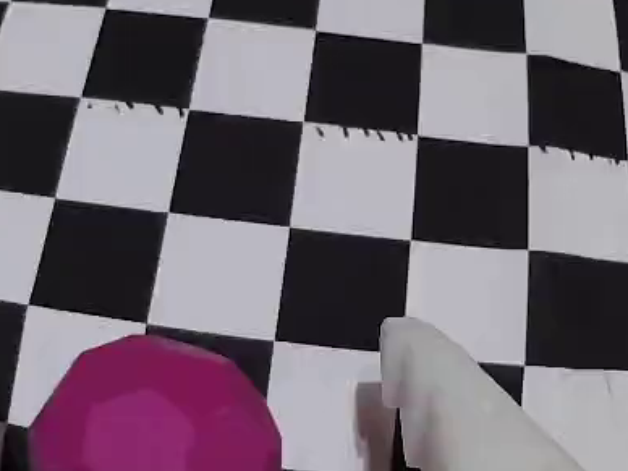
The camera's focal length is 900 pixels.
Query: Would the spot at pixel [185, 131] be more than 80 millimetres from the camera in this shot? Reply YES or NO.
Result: YES
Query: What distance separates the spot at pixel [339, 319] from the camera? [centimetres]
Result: I'd say 13.9 centimetres.
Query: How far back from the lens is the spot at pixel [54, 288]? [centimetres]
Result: I'd estimate 13.9 centimetres.
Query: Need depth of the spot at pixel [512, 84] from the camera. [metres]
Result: About 0.158 metres from the camera.
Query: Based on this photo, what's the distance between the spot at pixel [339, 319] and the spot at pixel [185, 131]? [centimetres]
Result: Roughly 4.2 centimetres.
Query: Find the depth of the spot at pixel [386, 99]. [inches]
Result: The camera is 6.1 inches from the spot at pixel [386, 99].
